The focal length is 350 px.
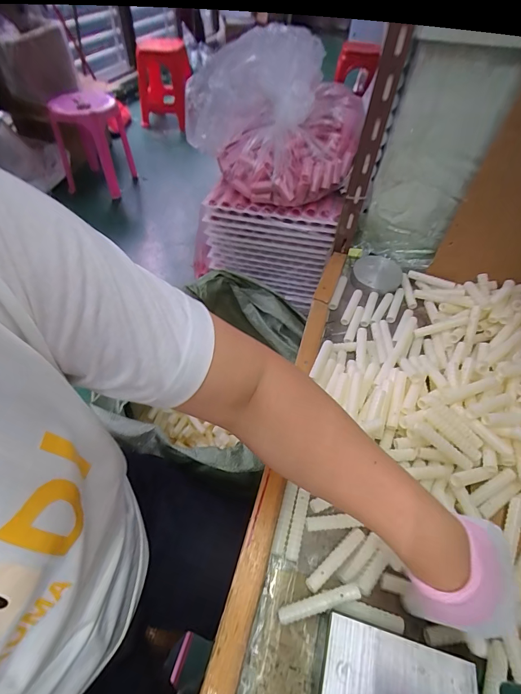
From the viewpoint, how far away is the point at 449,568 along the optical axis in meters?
0.25

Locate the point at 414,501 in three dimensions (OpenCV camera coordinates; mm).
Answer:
(116, 116, 263)

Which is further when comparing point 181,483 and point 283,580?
point 181,483

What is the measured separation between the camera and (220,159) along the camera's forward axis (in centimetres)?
75.2

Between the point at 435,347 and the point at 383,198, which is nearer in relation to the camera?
the point at 435,347

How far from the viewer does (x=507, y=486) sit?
0.41 metres

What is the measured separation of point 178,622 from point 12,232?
49.4 centimetres

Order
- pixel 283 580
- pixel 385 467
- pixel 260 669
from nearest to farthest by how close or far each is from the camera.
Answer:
pixel 385 467, pixel 260 669, pixel 283 580

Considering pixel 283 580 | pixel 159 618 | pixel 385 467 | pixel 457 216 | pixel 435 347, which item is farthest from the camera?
pixel 457 216

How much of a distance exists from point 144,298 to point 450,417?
39.0 centimetres

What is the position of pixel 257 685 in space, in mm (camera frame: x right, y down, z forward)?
(-2, 298, 309)

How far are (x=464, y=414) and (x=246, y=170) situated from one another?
574 millimetres

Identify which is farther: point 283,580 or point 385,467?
point 283,580

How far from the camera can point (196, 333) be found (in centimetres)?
25.4

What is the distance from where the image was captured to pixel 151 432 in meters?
0.59

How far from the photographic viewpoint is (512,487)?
16.11 inches

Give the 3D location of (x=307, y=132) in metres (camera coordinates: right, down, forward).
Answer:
(0.089, -0.411, 0.671)

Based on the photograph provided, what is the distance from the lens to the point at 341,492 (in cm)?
27.2

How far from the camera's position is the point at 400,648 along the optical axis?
29.3 centimetres

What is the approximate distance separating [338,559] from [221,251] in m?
0.65

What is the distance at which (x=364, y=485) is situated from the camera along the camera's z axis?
0.27 meters

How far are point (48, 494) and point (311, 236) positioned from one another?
64.7 cm

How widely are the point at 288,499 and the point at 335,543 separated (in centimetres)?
6.6
